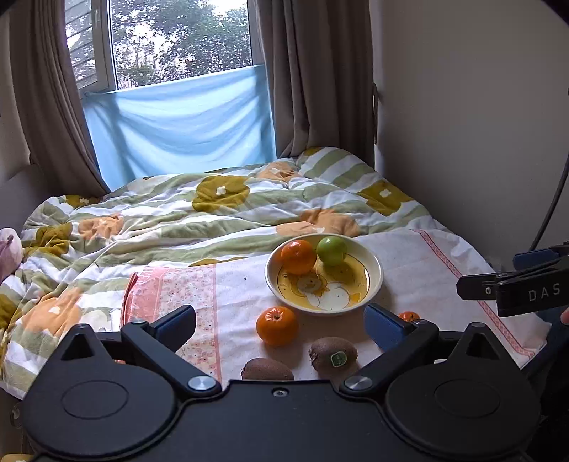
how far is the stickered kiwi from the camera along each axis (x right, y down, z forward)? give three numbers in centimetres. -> 6.5, 13.2, 30.6
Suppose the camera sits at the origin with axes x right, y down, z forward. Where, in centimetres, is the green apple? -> 8.9, 0.6, 46.1
